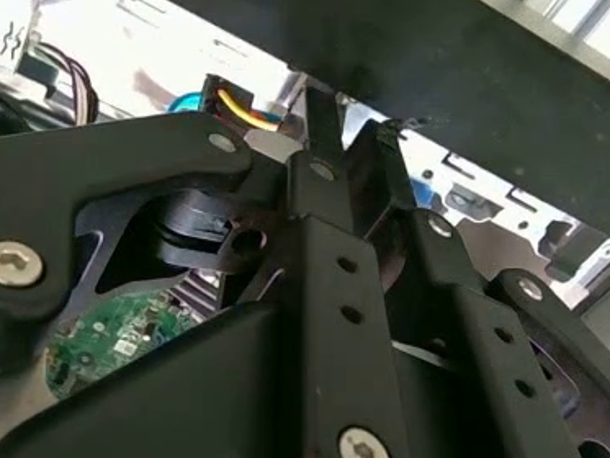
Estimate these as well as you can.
point [569, 249] camera depth:
19.4 cm
point [26, 383] distance from viewpoint:
7.1 cm
point [556, 64] camera distance:
15.5 cm
point [424, 381] compared to point [511, 169], nearer:
Point [424, 381]
point [180, 237] z-depth:
11.2 cm
point [486, 13] depth from viewpoint:
14.7 cm
